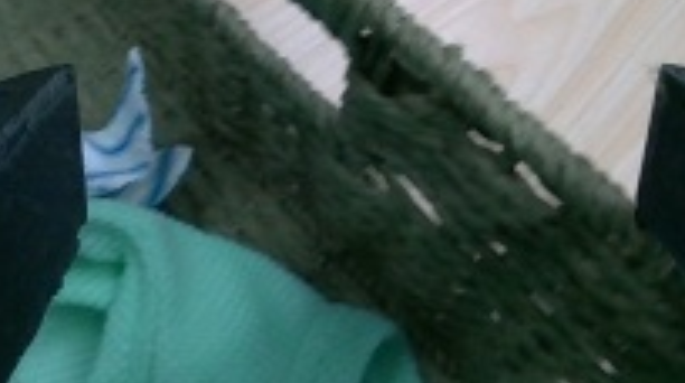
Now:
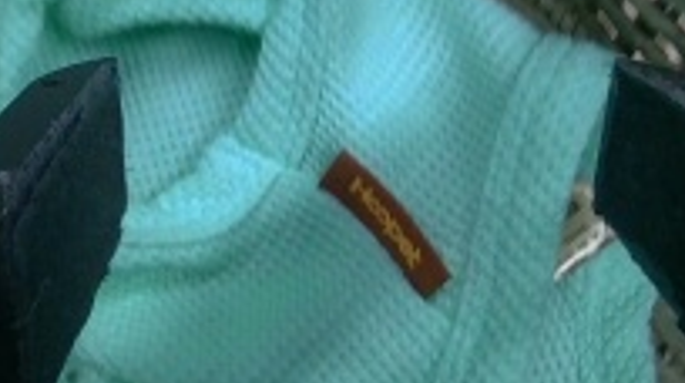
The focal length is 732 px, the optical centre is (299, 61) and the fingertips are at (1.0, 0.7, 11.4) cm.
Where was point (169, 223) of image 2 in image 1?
out of view
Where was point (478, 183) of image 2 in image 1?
out of view
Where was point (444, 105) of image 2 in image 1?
[254, 367]
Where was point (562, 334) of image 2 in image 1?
out of view
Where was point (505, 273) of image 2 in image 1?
out of view
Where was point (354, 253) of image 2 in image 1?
out of view
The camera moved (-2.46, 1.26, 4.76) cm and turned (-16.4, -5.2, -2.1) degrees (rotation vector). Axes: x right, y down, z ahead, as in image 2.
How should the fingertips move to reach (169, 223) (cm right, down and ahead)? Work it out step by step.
In image 1: out of view, so can't triangulate
Depth by eye ≈ 13.7 cm
Right of the camera = (x - centre x) · depth / focal length = (169 - 299) · 13.7 / 732 = -2.4 cm
Down from the camera = (y - centre y) · depth / focal length = (223 - 61) · 13.7 / 732 = 3.0 cm
From the fingertips = (right, down, depth) - fingertips = (-2.4, 3.0, 13.7) - (1.0, 0.7, 11.4) = (-3.4, 2.3, 2.3) cm
Between the fingers? no
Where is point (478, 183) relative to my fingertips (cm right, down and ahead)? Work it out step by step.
In image 1: out of view, so can't triangulate
Depth by eye ≈ 13.8 cm
Right of the camera = (x - centre x) · depth / focal length = (478 - 299) · 13.8 / 732 = 3.4 cm
Down from the camera = (y - centre y) · depth / focal length = (183 - 61) · 13.8 / 732 = 2.3 cm
From the fingertips = (right, down, depth) - fingertips = (3.4, 2.3, 13.8) - (1.0, 0.7, 11.4) = (2.4, 1.6, 2.4) cm
Between the fingers? no
